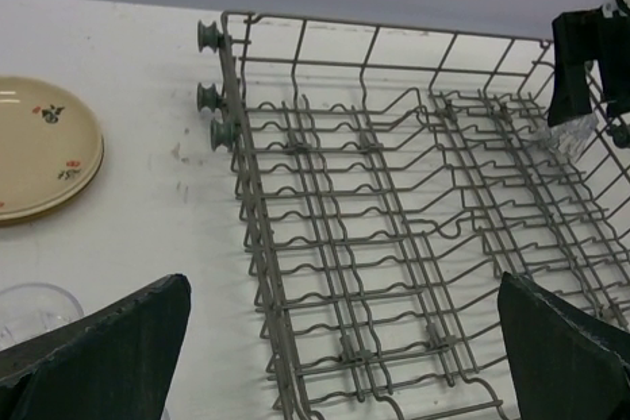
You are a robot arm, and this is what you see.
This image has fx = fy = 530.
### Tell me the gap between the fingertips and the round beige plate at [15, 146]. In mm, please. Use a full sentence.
The gap between the jaw tips and the round beige plate is about 425 mm.

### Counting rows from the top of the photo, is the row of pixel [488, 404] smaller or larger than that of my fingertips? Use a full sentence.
The row number is larger for pixel [488, 404].

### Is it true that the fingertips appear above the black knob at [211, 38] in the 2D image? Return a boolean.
False.

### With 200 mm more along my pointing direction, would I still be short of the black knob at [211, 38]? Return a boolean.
True

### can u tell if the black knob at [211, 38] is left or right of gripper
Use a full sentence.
Compared with the jaws, the black knob at [211, 38] is off to the left.

